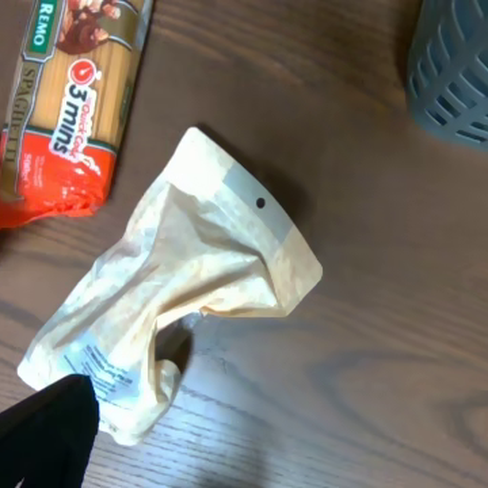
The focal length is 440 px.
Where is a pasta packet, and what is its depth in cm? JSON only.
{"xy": [63, 110], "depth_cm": 30.7}
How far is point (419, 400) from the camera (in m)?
0.345
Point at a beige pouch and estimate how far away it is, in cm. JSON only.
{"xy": [179, 305], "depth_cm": 28.6}
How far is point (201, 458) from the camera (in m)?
0.334
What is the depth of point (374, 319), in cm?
34.6
